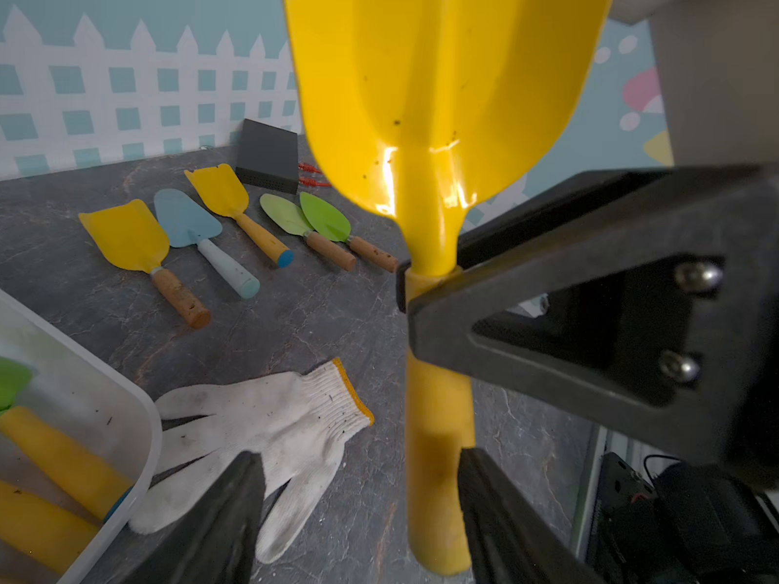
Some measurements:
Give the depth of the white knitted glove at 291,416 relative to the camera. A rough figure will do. about 12 in
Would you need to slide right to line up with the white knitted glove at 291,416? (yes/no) no
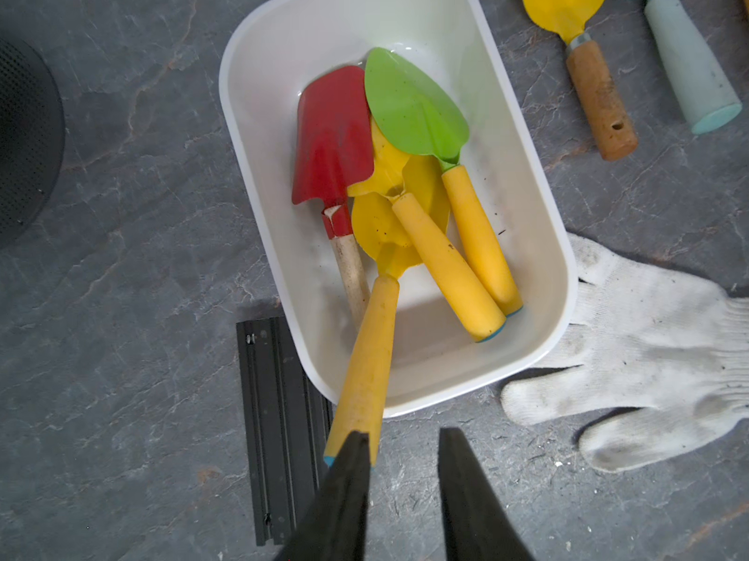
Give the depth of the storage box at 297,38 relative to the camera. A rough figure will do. about 8 in
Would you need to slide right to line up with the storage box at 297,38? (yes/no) no
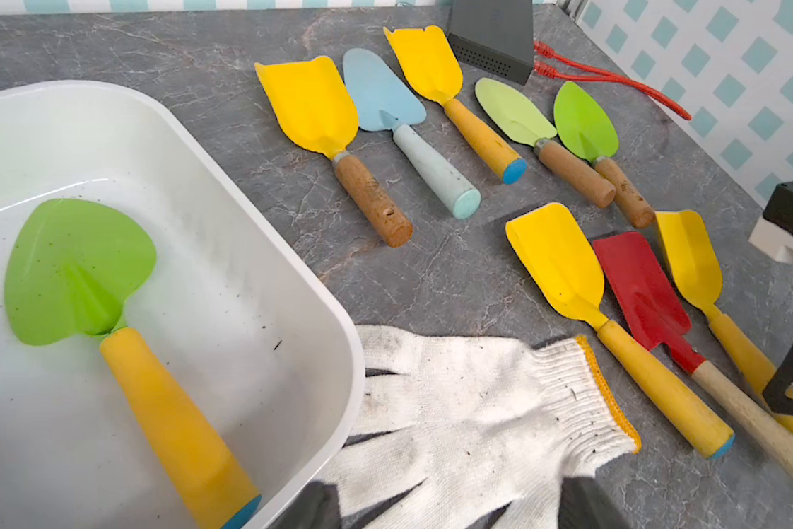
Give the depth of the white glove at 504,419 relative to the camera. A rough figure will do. about 11 in
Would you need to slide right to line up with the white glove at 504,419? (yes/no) yes
